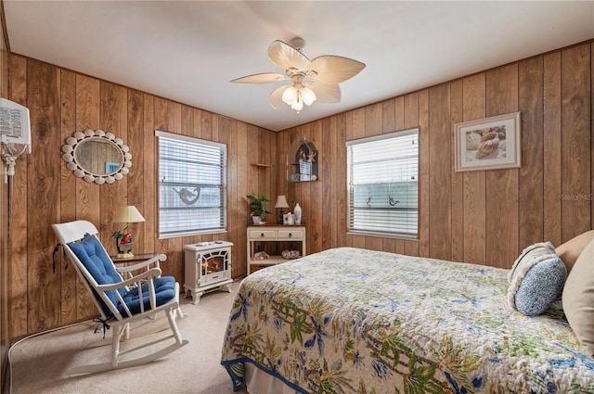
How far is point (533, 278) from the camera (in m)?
1.163
